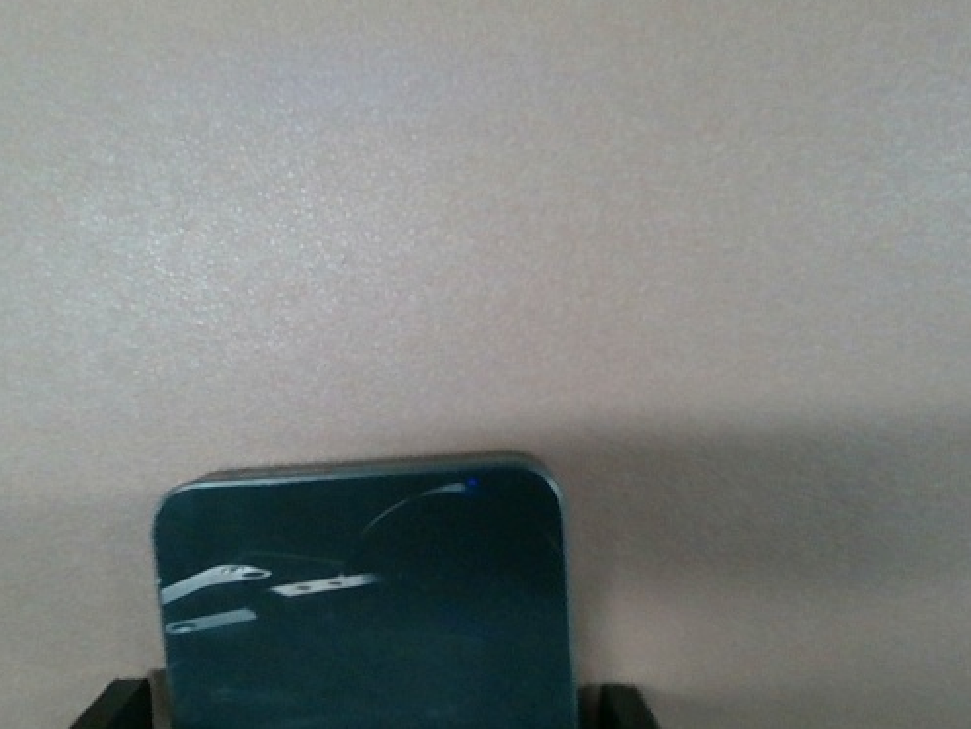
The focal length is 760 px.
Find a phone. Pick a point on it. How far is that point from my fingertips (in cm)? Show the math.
Where the fingertips would meet: at (381, 702), depth ≈ 16.4 cm
Phone: at (368, 614), depth ≈ 13.3 cm
Ahead = object depth - fingertip depth = 13.3 - 16.4 = -3.1 cm
Right of the fingertips ≈ 0.0 cm
Down from the fingertips ≈ -2.7 cm
Total distance = √(ahead² + right² + down²) = √((-3.1)² + 0.0² + (-2.7)²) = 4.1 cm
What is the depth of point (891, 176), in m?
0.13
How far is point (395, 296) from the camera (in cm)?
14.1
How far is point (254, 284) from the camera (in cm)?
14.3
